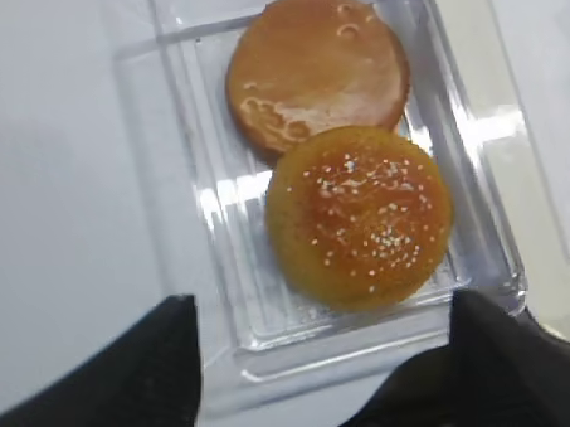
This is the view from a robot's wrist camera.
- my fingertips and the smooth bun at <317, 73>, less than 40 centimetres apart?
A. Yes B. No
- A
